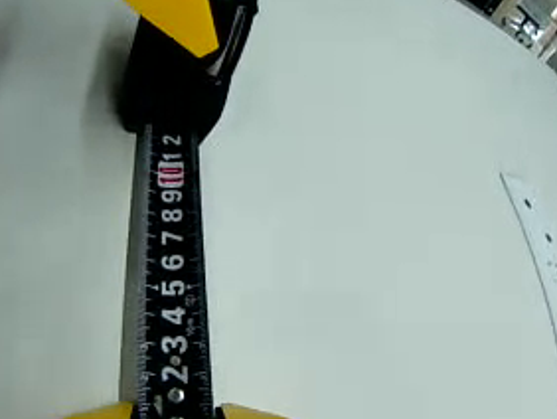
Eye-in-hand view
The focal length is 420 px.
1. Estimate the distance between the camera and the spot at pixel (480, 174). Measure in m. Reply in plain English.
Measured from the camera, the spot at pixel (480, 174) is 0.299 meters away.
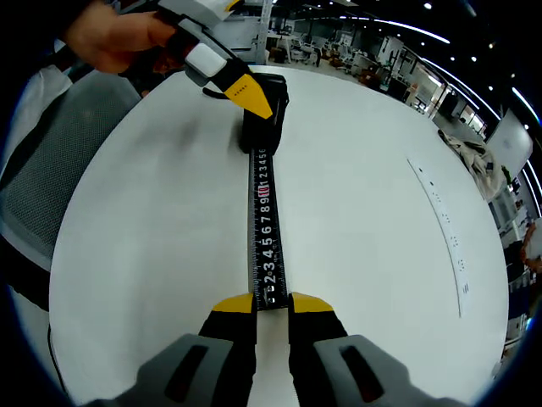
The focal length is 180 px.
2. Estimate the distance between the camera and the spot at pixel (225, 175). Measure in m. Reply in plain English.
Measured from the camera, the spot at pixel (225, 175) is 0.182 meters away.
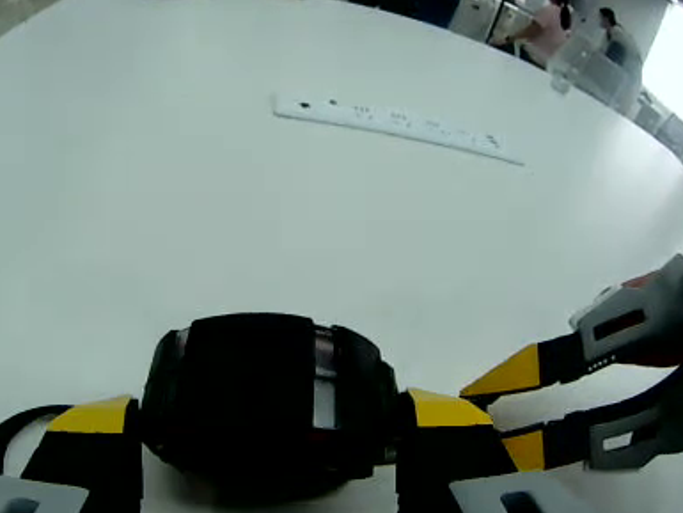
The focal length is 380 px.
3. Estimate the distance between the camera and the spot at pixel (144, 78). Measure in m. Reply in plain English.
Measured from the camera, the spot at pixel (144, 78) is 0.314 meters away.
